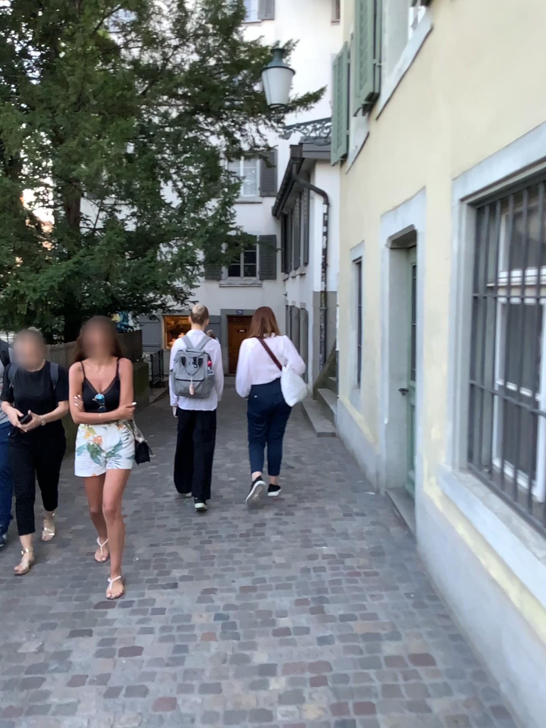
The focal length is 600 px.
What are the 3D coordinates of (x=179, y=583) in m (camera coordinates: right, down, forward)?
(-0.54, 1.33, 3.54)

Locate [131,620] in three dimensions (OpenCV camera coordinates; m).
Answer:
(-0.73, 1.36, 3.11)

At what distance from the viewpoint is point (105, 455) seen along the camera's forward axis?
354 cm

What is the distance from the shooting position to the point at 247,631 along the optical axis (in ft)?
9.66

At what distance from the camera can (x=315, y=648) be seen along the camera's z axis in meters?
2.75

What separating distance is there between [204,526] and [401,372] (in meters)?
1.98

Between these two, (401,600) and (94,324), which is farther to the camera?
(94,324)

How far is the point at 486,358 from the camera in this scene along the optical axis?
305cm

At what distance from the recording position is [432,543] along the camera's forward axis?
3.43 meters

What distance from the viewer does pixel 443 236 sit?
10.2 ft

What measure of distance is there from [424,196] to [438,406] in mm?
1255

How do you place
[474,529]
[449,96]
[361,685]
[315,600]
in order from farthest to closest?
[315,600], [449,96], [474,529], [361,685]

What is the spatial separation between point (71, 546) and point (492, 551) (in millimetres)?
2938

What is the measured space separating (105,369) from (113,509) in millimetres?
823

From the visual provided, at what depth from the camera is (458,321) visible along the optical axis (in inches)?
122

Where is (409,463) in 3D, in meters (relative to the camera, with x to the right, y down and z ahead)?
(1.14, 0.89, 4.97)

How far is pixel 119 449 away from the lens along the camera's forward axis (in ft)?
11.7

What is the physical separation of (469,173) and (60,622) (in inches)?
119

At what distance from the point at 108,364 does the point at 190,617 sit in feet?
4.87

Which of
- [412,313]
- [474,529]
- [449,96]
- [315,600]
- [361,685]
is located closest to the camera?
[361,685]

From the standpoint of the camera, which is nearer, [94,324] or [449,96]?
[449,96]

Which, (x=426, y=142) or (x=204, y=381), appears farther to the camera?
(x=204, y=381)

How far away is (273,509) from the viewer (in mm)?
4883
